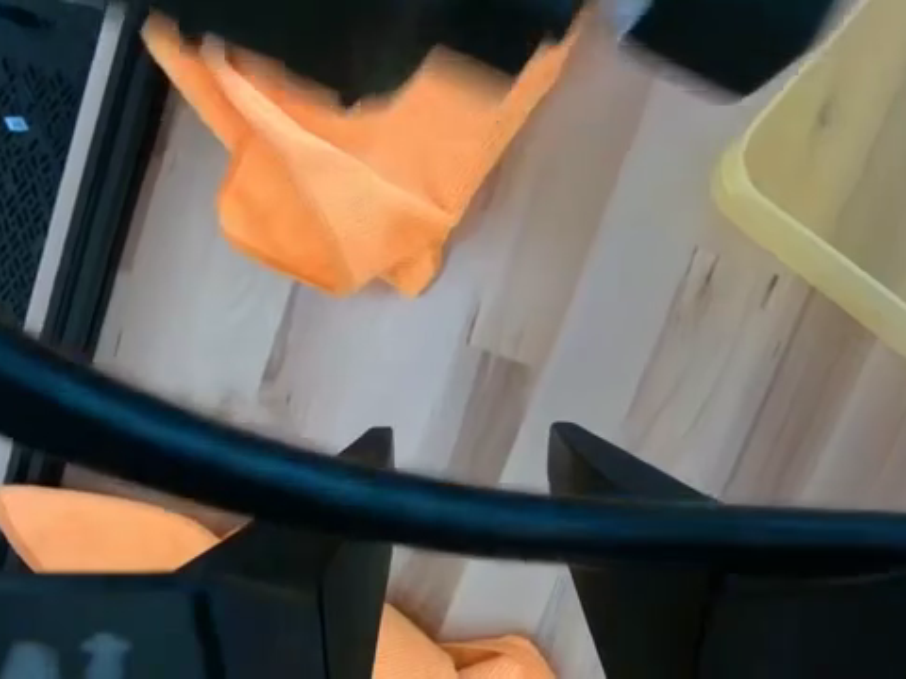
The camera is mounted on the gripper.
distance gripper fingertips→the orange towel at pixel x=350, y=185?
17.7 centimetres
